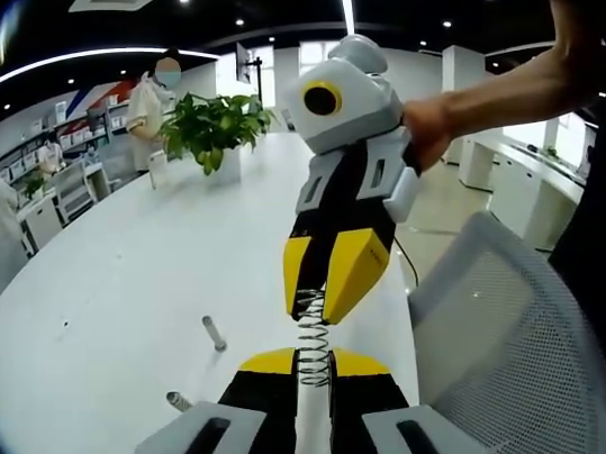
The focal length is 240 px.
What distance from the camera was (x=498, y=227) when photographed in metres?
0.207

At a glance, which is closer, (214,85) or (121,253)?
(121,253)

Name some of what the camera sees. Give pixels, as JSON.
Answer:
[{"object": "spring", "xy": [314, 341]}]

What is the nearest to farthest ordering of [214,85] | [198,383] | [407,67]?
[198,383] < [407,67] < [214,85]

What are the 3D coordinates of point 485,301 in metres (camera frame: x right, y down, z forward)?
(0.216, 0.086, 0.211)

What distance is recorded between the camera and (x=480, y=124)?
0.606 feet

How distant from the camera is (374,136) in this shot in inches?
6.09

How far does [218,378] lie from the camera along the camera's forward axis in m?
0.224

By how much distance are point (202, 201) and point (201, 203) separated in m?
0.014

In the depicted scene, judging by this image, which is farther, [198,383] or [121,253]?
[121,253]

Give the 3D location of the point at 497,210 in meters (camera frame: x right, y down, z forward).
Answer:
(2.215, -0.230, 2.050)

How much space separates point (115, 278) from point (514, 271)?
658 mm

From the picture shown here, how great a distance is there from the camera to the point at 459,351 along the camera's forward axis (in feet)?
0.719

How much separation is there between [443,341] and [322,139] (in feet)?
0.940

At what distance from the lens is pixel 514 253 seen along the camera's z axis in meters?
0.182

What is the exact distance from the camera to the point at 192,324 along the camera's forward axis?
0.292 m

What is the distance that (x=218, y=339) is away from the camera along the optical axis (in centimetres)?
25.2

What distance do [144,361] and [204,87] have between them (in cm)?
654.8
